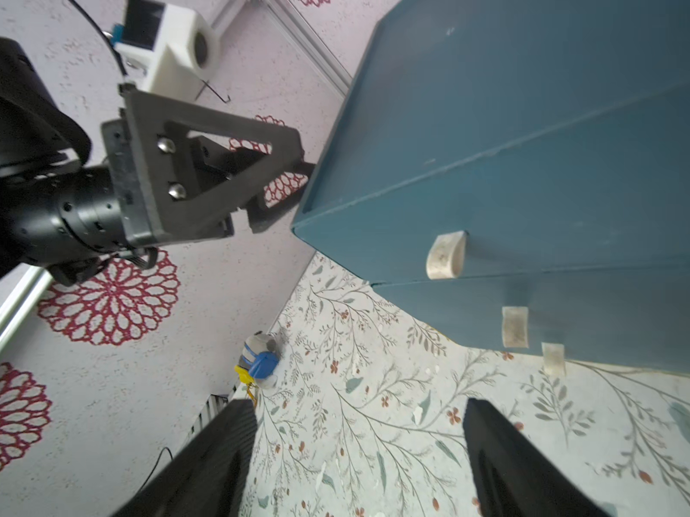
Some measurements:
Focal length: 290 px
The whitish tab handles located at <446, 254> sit 0.069 m from the gripper's fingertips.
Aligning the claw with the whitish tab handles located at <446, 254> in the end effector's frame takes 0.037 m to the right and 0.031 m up.
